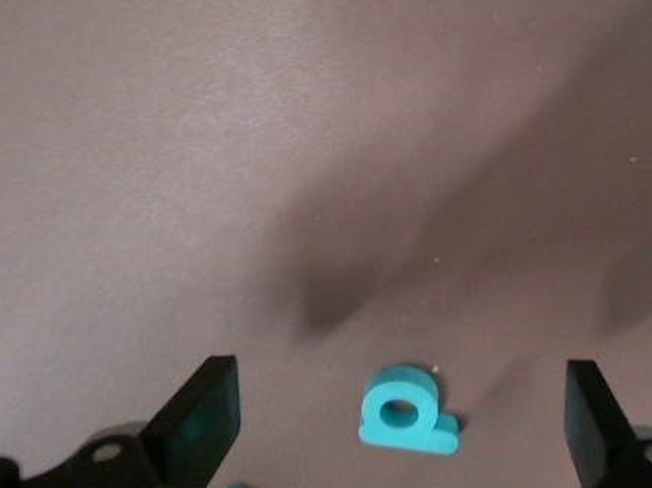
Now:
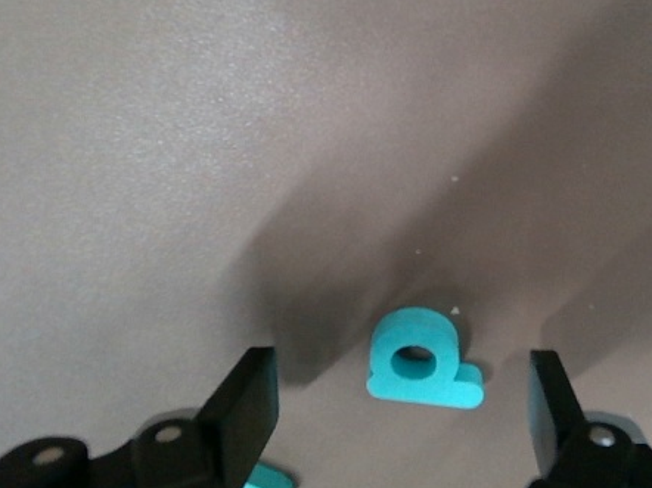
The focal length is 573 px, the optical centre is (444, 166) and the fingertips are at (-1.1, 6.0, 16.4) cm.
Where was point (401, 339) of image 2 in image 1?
[389, 393]
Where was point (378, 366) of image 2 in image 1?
[368, 415]
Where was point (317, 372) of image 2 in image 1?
[316, 418]
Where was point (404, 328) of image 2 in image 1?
[392, 383]
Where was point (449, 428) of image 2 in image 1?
[427, 472]
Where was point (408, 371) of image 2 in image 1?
[394, 421]
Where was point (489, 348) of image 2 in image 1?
[464, 399]
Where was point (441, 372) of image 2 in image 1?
[422, 422]
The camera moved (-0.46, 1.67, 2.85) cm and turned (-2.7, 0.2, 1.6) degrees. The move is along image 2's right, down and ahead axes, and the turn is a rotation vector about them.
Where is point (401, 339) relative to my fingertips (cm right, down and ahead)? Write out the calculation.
In image 1: (389, 393)
Lens distortion: small
Without the rotation = (389, 393) rotated by (2.7, -0.2, -1.6) degrees = (394, 364)
Parallax in y = 364 − 339 = 25 px
Pixels from centre = 364 − 166 = 198 px
Depth = (focal length × move down − pixels from centre × move ahead) / parallax = (573 × 1.67 − 198 × 2.85) / 25 = (956.91 − 564.3) / 25 = 392.61 / 25 = 15.7 cm
Right of the camera = (x − centre x) × depth / focal length = (401 − 444) × 15.7 / 573 = -1.2 cm
Down from the camera = (y − centre y) × depth / focal length = (339 − 166) × 15.7 / 573 = 4.7 cm
From the fingertips = (right, down, depth) − fingertips = (-1.2, 4.7, 15.7) − (-1.1, 6.0, 16.4) = (-0.1, -1.3, -0.7) cm
Would the fingertips close on that exact spot? maybe
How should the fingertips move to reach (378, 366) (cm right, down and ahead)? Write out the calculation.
In image 1: (368, 415)
Lens distortion: small, but there's too little parallax to triangulate reliably
Estimated depth ≈ 15.0 cm
Right of the camera = (x − centre x) × depth / focal length = (378 − 444) × 15.0 / 573 = -1.7 cm
Down from the camera = (y − centre y) × depth / focal length = (366 − 166) × 15.0 / 573 = 5.2 cm
From the fingertips = (right, down, depth) − fingertips = (-1.7, 5.2, 15.0) − (-1.1, 6.0, 16.4) = (-0.6, -0.8, -1.4) cm
Would the fingertips close on that exact spot? yes
